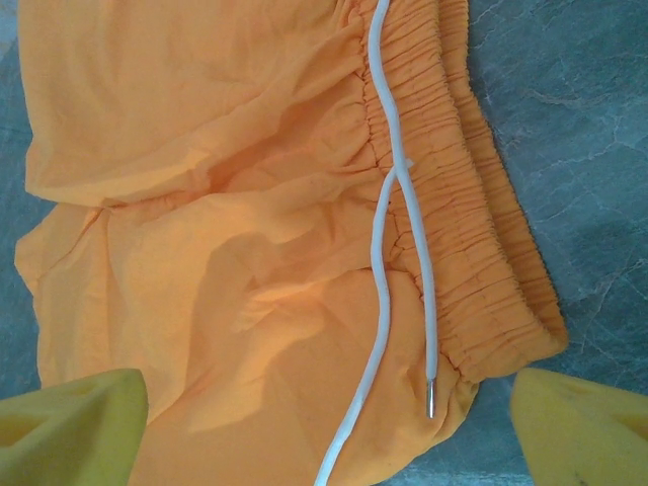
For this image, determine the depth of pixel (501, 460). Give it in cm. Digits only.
16.9
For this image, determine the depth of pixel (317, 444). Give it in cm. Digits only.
20.4
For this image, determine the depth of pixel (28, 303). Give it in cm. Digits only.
46.7
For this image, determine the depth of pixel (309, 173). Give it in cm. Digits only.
20.3
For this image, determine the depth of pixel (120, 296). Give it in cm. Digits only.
31.7
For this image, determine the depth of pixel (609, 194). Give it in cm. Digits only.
15.0
